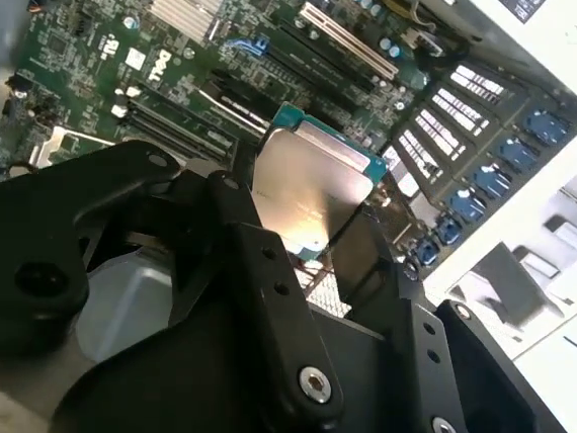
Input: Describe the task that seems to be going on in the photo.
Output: A robot gripper is handling a computer processor over a motherboard.
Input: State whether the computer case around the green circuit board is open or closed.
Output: open
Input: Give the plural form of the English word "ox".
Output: oxen
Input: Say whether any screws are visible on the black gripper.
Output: Yes, there are screws.
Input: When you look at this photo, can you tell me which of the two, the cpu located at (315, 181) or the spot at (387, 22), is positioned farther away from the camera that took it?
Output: spot at (387, 22)
